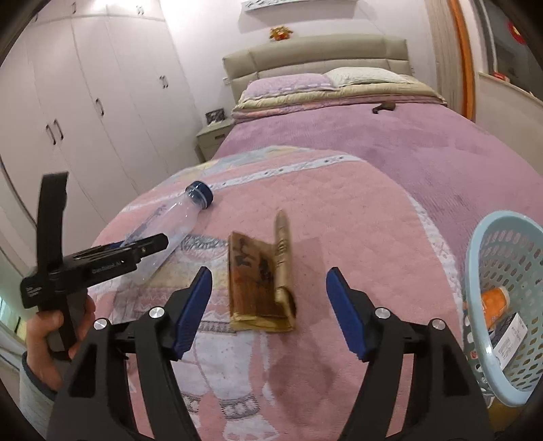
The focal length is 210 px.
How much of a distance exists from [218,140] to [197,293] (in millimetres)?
2085

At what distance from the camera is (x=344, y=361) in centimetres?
11.5

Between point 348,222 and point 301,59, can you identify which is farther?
point 301,59

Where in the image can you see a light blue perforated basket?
[492, 244]

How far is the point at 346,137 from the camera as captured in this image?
0.806 metres

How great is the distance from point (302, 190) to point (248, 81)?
6.216 feet

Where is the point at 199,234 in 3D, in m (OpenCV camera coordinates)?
(-0.091, 0.017, 0.254)

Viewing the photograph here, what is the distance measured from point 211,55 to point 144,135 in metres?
1.188

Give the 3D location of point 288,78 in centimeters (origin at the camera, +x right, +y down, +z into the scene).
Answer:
(13.3, -112.0, 136.5)

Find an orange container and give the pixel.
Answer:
(495, 302)

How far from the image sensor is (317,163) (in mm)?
287

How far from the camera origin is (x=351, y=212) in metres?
0.210

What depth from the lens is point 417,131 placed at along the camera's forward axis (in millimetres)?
741

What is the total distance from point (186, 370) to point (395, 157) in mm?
773

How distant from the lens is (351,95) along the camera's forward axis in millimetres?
1191

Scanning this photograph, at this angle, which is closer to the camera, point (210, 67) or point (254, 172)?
point (254, 172)

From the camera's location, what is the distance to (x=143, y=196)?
1.299ft

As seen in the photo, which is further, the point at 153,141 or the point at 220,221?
the point at 153,141

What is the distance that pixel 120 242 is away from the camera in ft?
0.715

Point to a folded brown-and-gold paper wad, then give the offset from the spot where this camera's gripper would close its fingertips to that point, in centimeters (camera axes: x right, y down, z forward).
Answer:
[261,282], offset (-0.8, 0.8, 1.7)
